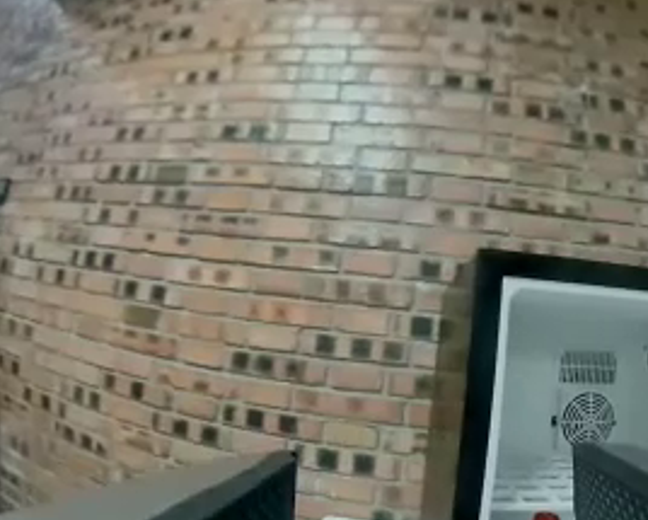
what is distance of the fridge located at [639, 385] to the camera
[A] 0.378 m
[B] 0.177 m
A
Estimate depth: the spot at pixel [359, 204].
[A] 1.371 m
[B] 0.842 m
B
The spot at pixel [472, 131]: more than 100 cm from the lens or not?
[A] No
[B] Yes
A
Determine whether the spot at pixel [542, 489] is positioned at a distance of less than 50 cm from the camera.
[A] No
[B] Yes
B
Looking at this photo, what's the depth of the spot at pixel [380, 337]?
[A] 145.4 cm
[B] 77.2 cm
B
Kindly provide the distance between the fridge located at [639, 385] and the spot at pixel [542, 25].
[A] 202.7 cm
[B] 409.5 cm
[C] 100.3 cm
C
